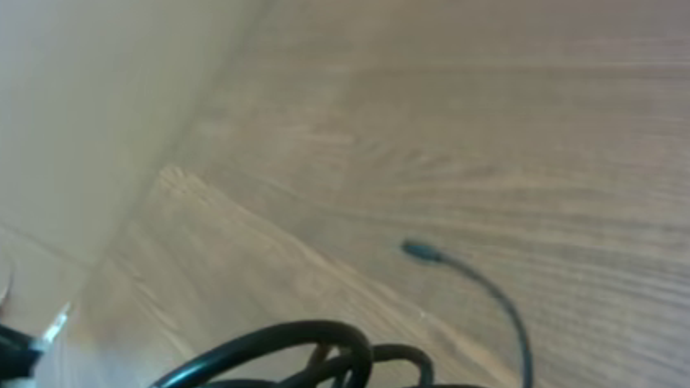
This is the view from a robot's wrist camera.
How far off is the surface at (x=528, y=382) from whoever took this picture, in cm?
About 30.4 cm.
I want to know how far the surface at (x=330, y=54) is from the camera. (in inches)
27.5 in from the camera.
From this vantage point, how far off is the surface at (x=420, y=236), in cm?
That's 42.1 cm.
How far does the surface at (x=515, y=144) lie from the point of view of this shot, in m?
Approximately 0.407 m.
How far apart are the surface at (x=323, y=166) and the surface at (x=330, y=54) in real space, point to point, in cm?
Roughly 19.8 cm.
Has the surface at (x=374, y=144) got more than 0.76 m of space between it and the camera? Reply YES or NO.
NO
